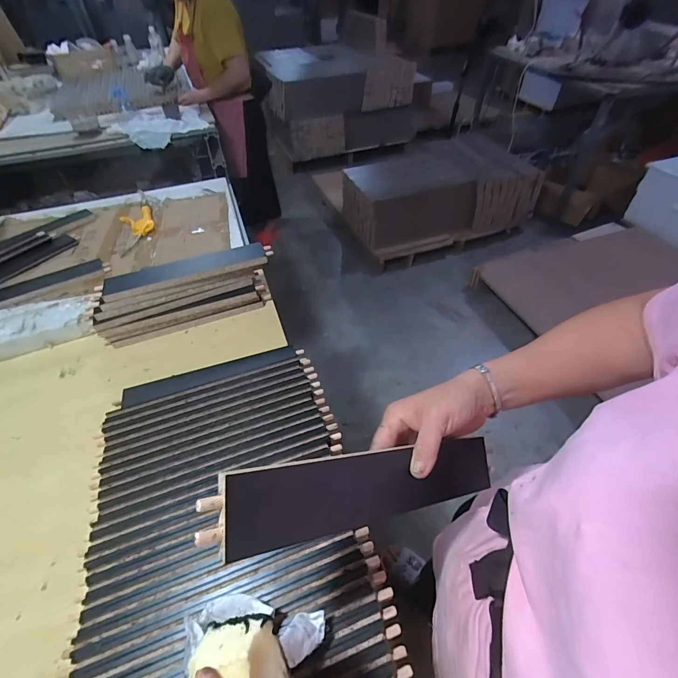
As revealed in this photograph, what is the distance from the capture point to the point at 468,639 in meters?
0.313

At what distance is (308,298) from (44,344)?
1.439 metres

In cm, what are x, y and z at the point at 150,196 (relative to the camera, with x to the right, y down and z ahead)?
(-58.3, -44.1, 111.8)

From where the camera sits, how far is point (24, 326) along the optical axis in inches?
26.18

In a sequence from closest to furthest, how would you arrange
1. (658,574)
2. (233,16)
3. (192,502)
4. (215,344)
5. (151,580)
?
(658,574), (151,580), (192,502), (215,344), (233,16)

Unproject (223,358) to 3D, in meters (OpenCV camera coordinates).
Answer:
(-0.215, 0.036, 0.671)

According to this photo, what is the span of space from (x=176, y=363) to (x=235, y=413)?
0.706 ft

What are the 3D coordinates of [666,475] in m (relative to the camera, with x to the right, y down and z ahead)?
(0.174, 0.073, 0.192)

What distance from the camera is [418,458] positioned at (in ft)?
1.082

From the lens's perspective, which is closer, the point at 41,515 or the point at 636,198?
the point at 41,515

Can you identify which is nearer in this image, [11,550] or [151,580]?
[151,580]

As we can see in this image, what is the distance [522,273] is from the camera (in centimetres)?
198.0

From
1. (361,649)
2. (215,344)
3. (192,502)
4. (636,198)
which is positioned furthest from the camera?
(636,198)

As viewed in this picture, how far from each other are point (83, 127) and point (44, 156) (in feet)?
0.620

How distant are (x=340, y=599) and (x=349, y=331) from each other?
5.104 feet

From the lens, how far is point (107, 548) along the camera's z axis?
0.401m

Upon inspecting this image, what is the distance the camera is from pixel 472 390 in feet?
1.139

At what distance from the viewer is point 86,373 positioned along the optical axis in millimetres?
641

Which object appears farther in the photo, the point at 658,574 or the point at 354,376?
the point at 354,376

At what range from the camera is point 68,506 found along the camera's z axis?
477 mm

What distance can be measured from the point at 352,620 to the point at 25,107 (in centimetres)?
233.1

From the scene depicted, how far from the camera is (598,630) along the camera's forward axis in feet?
0.620

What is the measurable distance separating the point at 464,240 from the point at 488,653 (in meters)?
2.260
